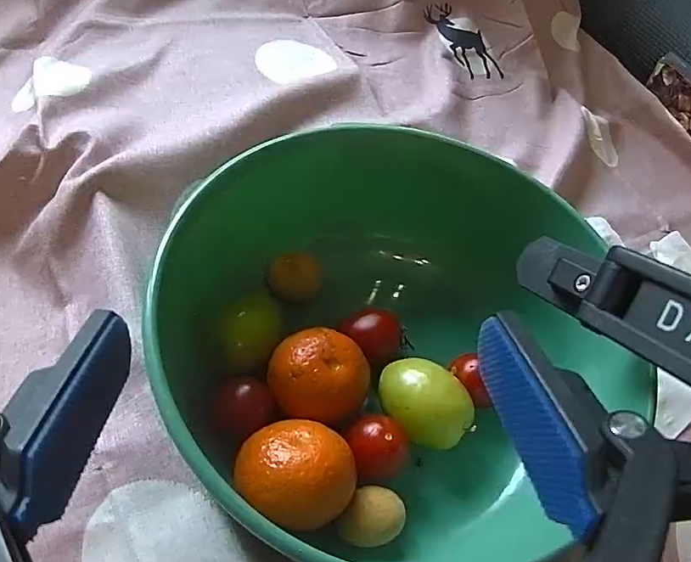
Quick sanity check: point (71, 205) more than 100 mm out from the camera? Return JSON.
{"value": true}

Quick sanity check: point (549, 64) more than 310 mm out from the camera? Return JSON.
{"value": true}

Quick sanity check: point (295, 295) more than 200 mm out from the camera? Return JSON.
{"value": true}

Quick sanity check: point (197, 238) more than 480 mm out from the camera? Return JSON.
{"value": false}

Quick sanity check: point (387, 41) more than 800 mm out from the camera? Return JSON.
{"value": false}

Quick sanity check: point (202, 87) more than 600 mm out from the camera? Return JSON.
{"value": false}

